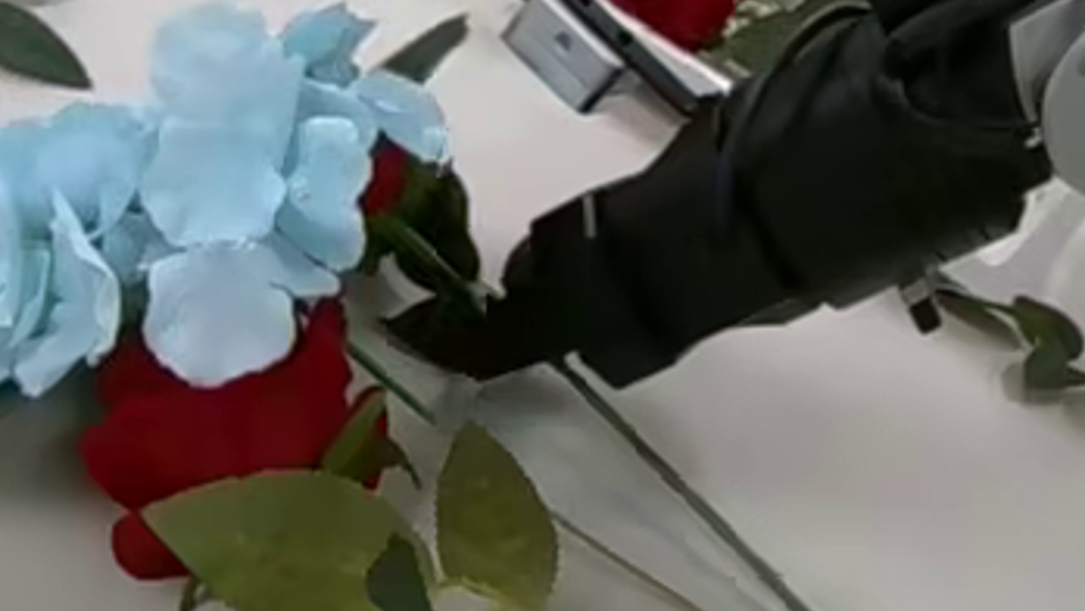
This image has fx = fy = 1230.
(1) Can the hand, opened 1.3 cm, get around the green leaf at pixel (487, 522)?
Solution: nope
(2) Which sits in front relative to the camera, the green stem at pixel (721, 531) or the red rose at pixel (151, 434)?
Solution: the red rose
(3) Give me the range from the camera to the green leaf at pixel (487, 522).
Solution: about 34.0 cm
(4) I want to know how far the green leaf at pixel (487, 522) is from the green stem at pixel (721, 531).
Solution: about 14.0 cm
